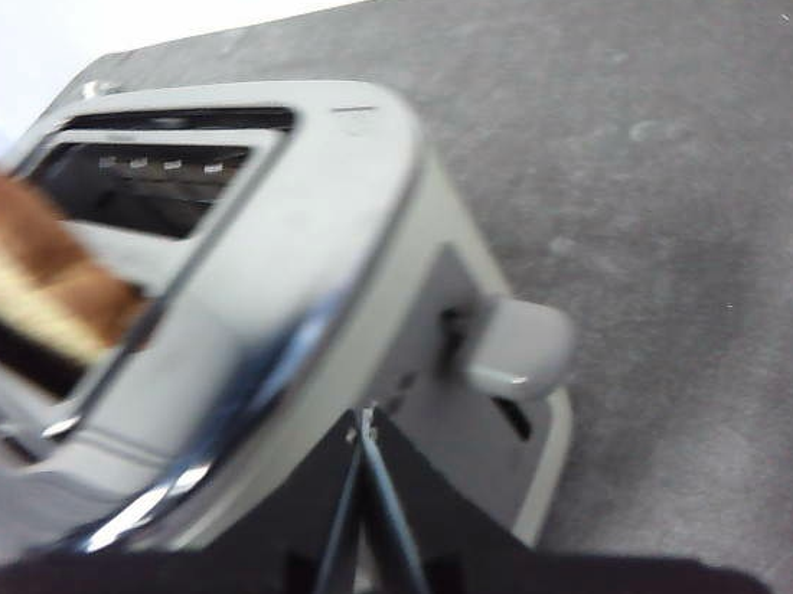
left or right from the jaws to the button near 518,351 = right
the button near 518,351 forward distance from tips along the gripper's pointing direction (m) = 0.05
